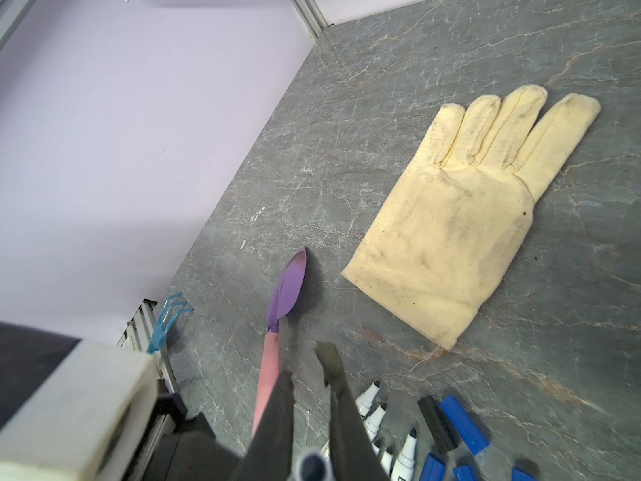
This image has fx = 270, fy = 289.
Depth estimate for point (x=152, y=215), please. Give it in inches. 21.8 in
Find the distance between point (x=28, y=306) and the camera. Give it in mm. 486 mm
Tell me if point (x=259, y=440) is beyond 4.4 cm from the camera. yes
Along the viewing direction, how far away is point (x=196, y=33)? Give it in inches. 19.6 in
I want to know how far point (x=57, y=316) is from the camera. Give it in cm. 51.9 cm
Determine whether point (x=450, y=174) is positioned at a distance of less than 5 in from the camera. no
